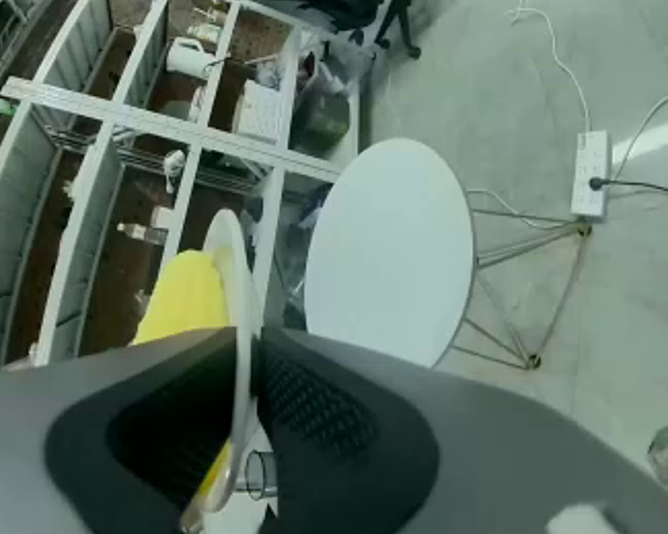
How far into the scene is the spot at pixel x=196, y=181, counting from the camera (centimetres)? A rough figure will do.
172

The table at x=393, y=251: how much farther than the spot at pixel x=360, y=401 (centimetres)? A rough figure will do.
50

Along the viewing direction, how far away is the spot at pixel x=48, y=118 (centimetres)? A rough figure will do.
109

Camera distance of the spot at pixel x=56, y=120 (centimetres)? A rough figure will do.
115

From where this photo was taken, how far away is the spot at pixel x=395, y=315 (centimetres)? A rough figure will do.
55

